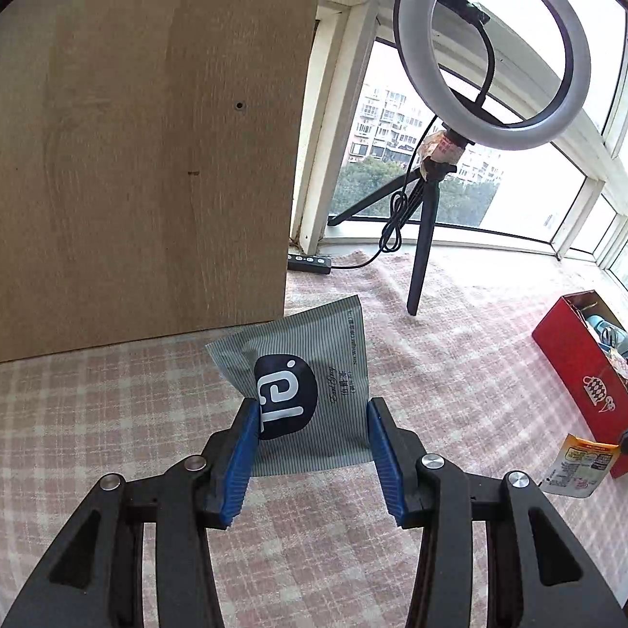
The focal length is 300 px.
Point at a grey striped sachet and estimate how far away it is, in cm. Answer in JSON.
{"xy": [305, 381], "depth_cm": 11.9}
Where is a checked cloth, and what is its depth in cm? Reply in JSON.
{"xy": [77, 415], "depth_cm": 19.0}
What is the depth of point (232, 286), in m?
0.264
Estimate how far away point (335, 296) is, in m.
0.352
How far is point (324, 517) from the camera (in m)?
0.188
